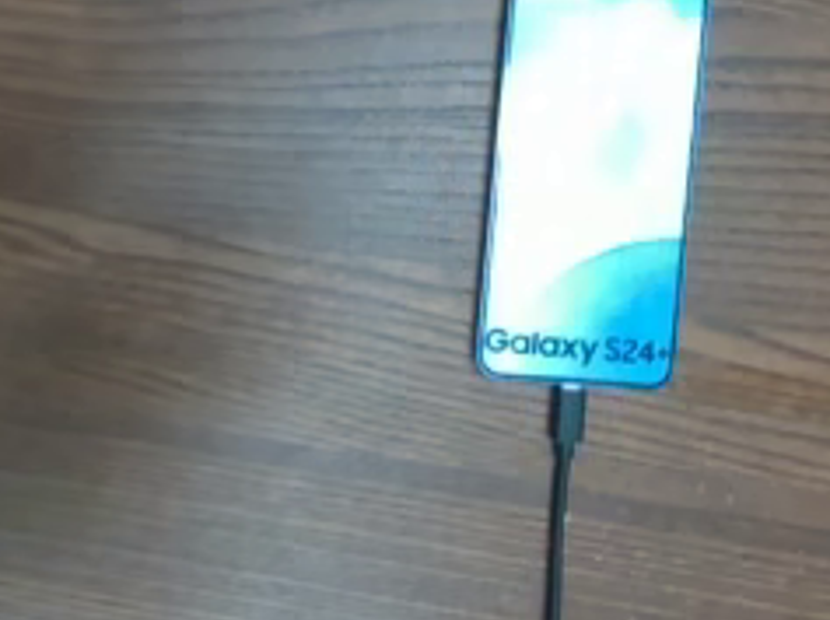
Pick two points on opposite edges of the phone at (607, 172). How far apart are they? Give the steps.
Actual span ≈ 7.2 cm
Edge pixels: (494, 162), (686, 180)
Apparent span = √((686 - 494)² + (180 - 162)²) = 193 px
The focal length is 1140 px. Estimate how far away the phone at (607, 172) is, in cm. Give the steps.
Depth = focal length · actual span / apparent span = 1140 · 7.2 / 193 = 42.5 cm
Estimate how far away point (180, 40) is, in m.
0.415
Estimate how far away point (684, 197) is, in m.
0.425
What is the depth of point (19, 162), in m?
0.412
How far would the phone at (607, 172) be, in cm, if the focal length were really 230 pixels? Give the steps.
Depth = focal length · actual span / apparent span = 230 · 7.2 / 193 = 8.6 cm
